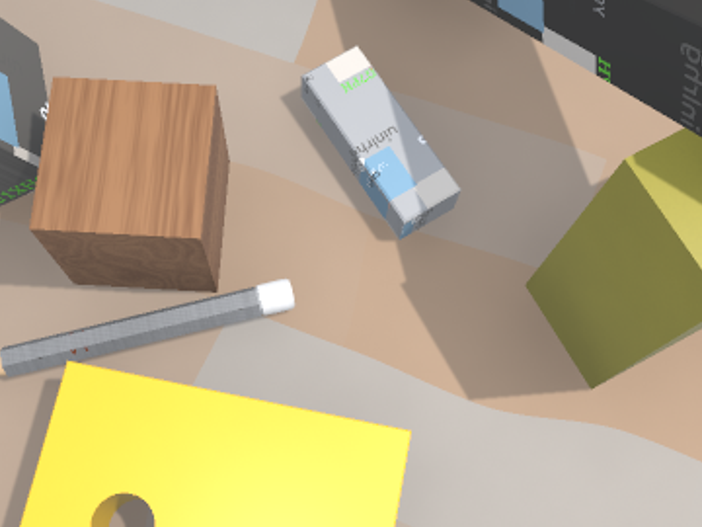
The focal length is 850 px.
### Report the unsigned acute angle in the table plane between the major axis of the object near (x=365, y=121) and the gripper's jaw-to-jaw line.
About 59°.

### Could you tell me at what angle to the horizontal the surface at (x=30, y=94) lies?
About 67°.

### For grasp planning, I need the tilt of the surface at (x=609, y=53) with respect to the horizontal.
About 90°.

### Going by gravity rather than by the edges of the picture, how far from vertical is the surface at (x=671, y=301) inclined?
About 0°.

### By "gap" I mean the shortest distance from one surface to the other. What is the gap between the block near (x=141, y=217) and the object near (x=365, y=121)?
About 3.6 cm.

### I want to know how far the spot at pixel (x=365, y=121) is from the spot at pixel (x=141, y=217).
About 9.4 cm.

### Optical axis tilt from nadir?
About 20°.

